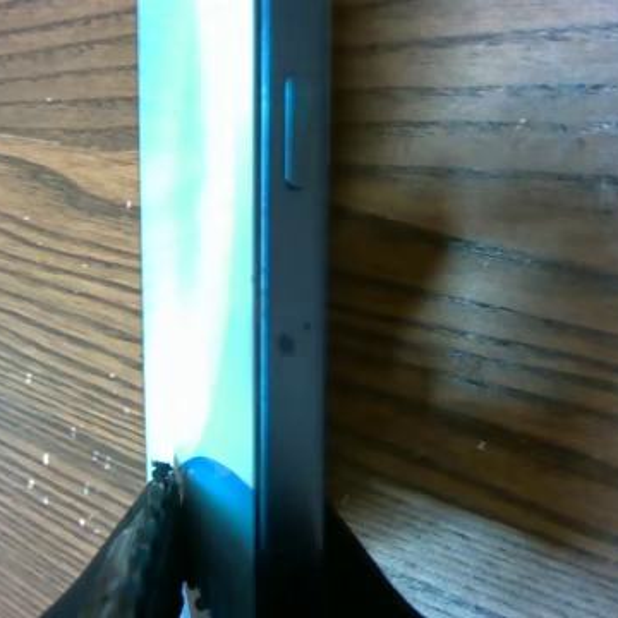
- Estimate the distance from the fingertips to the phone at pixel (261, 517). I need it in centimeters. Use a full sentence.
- Distance from the claw tips to the phone at pixel (261, 517) is estimated at 2.6 cm.
